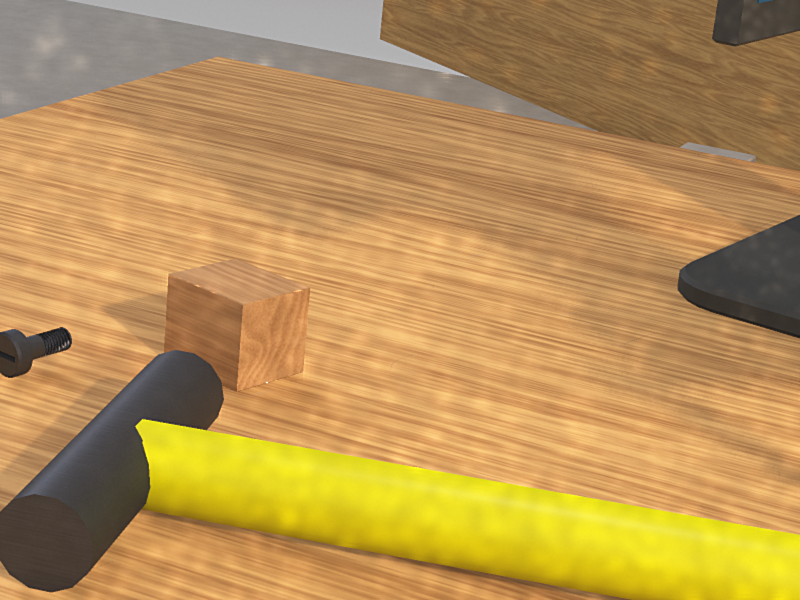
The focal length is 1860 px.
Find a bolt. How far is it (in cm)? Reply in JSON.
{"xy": [29, 349], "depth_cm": 59.5}
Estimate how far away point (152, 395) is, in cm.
52.9
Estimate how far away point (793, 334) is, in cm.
71.2
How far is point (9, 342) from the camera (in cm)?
59.4
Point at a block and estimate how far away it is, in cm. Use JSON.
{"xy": [238, 321], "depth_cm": 59.9}
